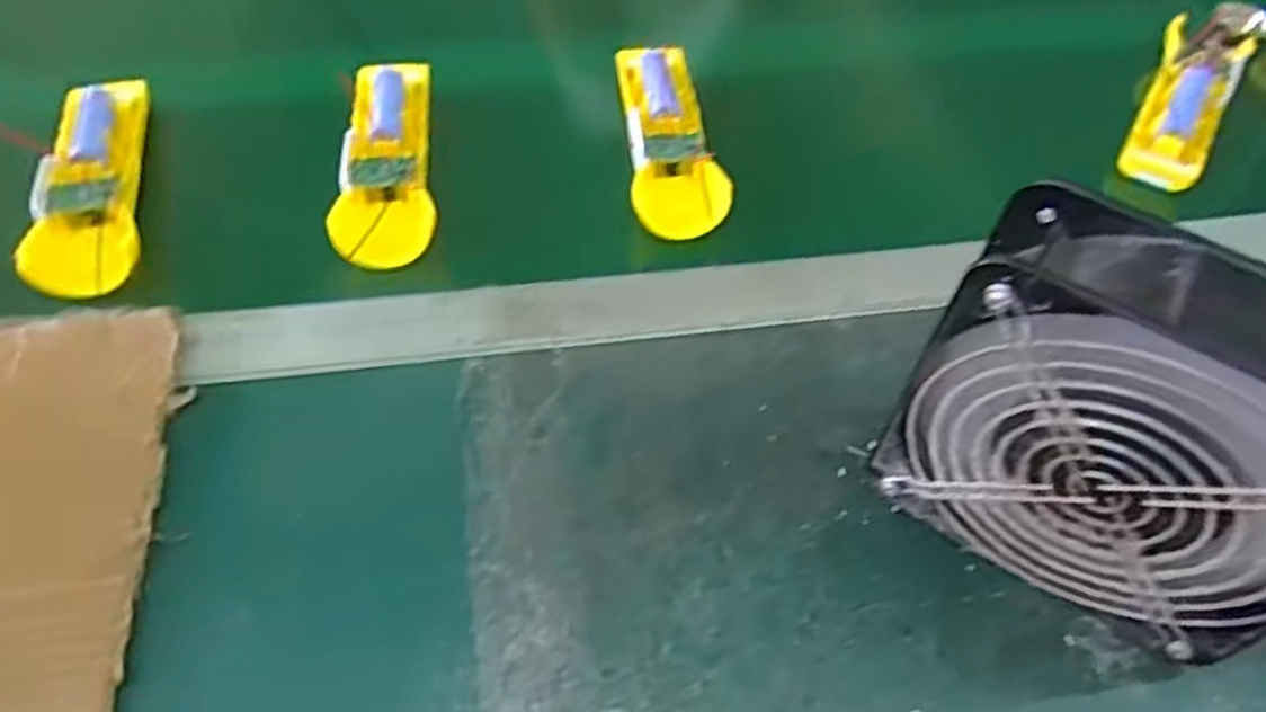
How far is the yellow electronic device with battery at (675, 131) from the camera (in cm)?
51.4
